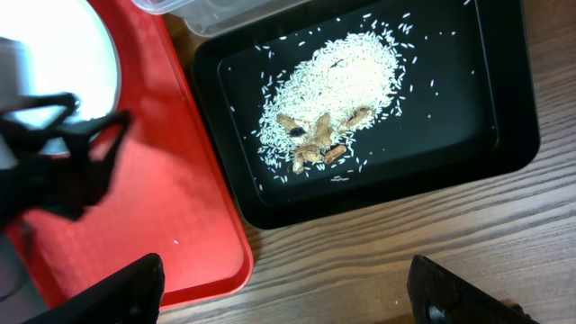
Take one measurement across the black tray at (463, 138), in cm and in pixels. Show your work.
Real size ~ 27.4 cm
Edge pixels: (209, 134), (528, 58)
Size in the image = sqrt((528 - 209)**2 + (134 - 58)**2) = 328 px
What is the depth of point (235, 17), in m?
0.28
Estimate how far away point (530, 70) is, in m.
0.23
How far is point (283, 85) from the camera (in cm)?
29.1
